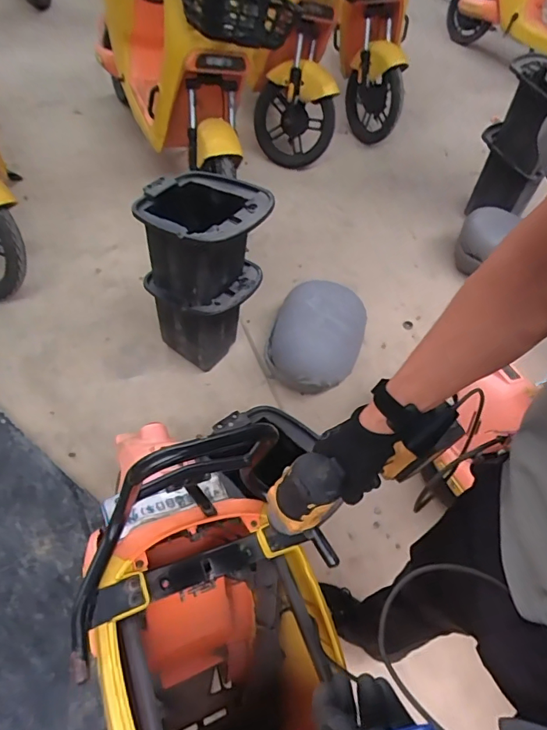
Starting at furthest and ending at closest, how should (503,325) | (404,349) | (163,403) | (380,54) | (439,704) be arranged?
(380,54)
(404,349)
(163,403)
(439,704)
(503,325)

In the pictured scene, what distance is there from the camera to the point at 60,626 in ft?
3.359

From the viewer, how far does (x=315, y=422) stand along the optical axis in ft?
4.736

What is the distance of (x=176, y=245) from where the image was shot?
3.331 ft

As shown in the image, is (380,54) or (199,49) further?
(380,54)

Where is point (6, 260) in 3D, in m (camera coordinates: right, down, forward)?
(-0.917, -0.359, 1.549)

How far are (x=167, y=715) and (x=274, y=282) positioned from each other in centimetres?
134.1

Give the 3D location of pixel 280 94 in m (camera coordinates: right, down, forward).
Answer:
(0.030, -1.226, 2.044)

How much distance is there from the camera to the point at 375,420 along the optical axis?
19.32 inches

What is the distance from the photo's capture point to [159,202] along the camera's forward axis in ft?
3.589

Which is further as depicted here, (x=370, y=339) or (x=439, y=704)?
(x=370, y=339)

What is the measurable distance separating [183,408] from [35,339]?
564 millimetres

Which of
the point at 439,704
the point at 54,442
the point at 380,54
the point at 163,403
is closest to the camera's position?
the point at 439,704

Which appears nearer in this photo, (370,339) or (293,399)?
(293,399)

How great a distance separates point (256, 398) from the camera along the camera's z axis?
1.469 m

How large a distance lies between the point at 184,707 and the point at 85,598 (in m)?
0.411

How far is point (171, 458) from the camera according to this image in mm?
444

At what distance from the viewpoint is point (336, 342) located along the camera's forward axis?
54.58 inches

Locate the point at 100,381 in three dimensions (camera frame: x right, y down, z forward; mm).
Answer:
(-536, 52, 1401)

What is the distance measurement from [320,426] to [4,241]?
1.195 metres

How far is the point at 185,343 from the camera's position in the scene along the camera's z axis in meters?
1.405

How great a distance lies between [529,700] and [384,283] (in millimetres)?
1613

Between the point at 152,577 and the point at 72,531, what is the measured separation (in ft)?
2.329
